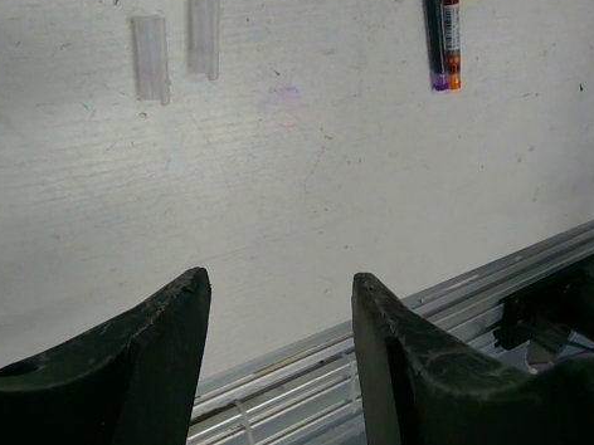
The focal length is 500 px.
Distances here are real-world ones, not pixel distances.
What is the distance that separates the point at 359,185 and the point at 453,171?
0.094m

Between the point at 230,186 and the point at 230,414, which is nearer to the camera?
the point at 230,186

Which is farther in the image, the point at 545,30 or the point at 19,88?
the point at 545,30

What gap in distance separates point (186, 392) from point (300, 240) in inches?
8.82

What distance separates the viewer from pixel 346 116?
326 mm

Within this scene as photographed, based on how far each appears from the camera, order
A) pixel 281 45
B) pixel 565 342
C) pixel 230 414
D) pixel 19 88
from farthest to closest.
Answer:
1. pixel 565 342
2. pixel 230 414
3. pixel 281 45
4. pixel 19 88

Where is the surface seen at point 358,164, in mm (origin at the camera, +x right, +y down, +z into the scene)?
(43, -41, 346)

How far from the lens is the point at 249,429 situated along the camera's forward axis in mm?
391

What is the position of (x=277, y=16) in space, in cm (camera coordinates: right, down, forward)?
(-1.1, -11.5, 27.8)

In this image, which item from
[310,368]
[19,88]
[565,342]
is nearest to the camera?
[19,88]

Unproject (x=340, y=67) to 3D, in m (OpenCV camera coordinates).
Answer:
(0.027, -0.097, 0.310)

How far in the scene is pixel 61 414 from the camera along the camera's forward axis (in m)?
0.060

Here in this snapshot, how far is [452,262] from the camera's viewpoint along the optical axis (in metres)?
0.442

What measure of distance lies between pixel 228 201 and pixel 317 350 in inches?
6.35

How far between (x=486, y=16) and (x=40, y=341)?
36.4 centimetres

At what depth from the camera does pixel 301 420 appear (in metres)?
0.420

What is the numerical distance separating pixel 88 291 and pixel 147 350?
8.21 inches

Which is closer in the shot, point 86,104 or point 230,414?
point 86,104

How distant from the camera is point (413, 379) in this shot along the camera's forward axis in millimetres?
72

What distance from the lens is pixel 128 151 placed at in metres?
0.263

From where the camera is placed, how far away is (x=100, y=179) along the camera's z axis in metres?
0.261

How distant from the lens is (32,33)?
22.2 cm

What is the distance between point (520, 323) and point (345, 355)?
0.223 meters
